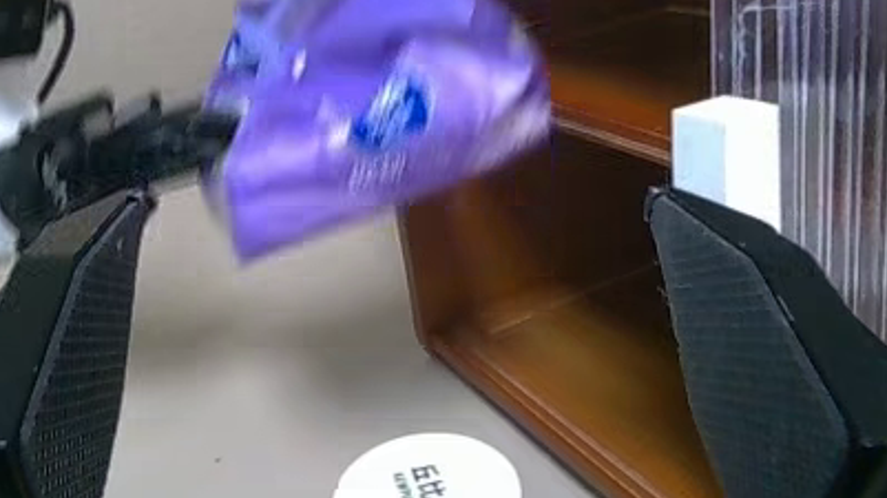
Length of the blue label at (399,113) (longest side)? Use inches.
1.0in or so.

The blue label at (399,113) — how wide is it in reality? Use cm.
Around 1.7cm across.

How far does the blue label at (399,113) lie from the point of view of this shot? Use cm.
Roughly 27.2cm.

